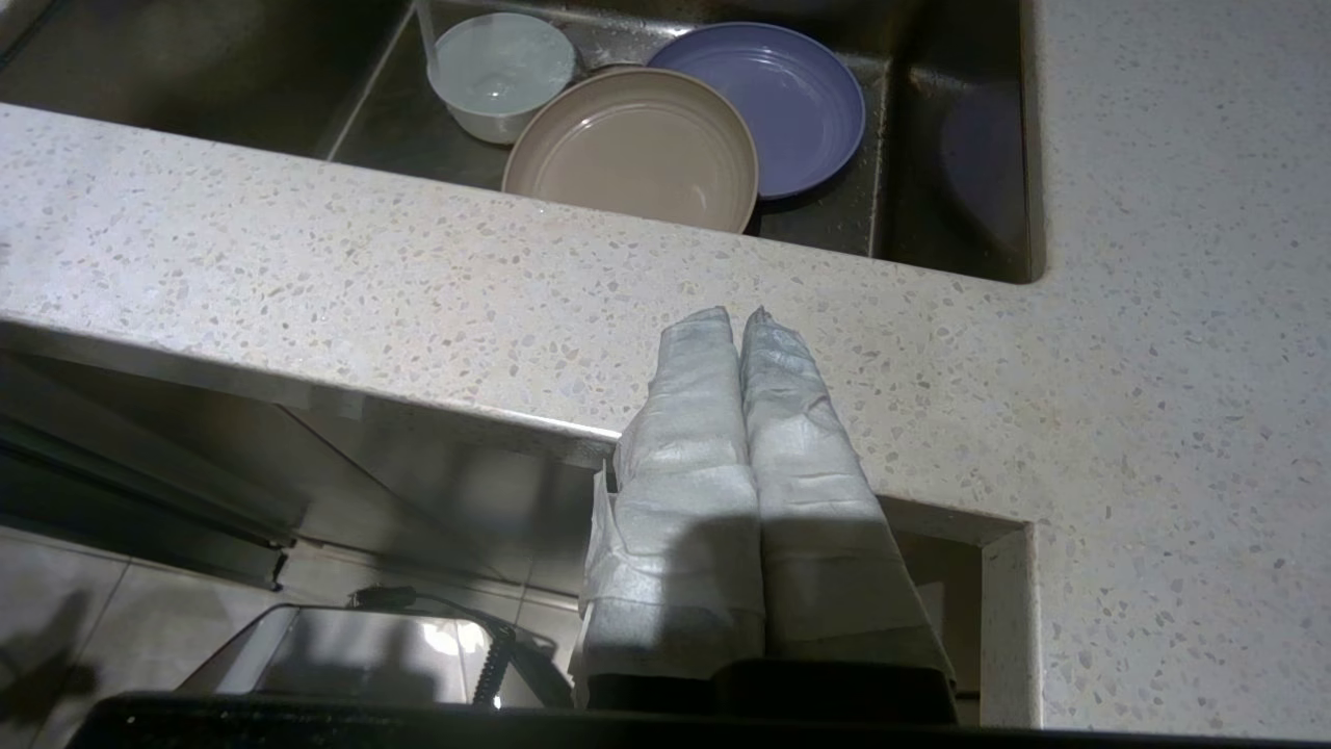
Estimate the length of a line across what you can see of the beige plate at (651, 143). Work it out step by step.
Actual span ≈ 18.0 cm
Opposite edges: (531, 122), (756, 162)
Span in pixels = sqrt((756 - 531)^2 + (162 - 122)^2) = 229 px
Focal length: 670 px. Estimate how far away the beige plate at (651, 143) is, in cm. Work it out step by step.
Distance = focal length * actual span / span in pixels = 670 * 18.0 / 229 = 52.7 cm
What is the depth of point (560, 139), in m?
0.53
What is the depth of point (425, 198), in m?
0.28
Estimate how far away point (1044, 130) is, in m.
0.31
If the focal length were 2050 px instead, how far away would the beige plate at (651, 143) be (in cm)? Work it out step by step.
Distance = focal length * actual span / span in pixels = 2050 * 18.0 / 229 = 161.1 cm
